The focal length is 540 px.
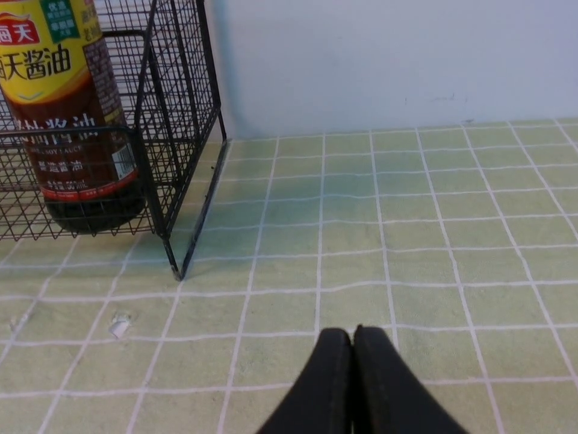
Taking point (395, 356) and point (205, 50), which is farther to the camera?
point (205, 50)

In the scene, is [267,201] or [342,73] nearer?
[267,201]

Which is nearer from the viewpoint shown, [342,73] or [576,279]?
[576,279]

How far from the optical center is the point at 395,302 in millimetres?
359

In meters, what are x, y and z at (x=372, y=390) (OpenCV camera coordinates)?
(0.013, 0.028, 0.087)

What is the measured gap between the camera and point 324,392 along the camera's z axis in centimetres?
8.6

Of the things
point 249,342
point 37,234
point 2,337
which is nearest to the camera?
point 249,342

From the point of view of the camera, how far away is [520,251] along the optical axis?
389 millimetres

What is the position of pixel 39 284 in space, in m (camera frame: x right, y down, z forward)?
(-0.181, 0.049, 0.416)

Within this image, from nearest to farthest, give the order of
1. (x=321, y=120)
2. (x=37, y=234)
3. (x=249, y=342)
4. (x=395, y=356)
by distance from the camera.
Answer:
(x=395, y=356)
(x=249, y=342)
(x=37, y=234)
(x=321, y=120)

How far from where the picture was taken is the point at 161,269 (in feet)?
1.363

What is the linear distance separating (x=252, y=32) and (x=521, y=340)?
0.378 metres

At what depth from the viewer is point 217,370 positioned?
0.328 metres

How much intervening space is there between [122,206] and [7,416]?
148mm

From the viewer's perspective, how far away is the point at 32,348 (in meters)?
0.361

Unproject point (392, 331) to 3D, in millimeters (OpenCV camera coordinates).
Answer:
(65, 72, 337)

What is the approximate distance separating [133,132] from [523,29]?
0.394 meters

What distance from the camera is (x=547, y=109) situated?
567mm

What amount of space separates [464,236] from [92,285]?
27.8cm

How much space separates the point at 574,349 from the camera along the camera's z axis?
31.0 centimetres

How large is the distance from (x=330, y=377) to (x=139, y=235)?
38.8 cm

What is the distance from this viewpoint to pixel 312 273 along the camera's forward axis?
39.3 cm
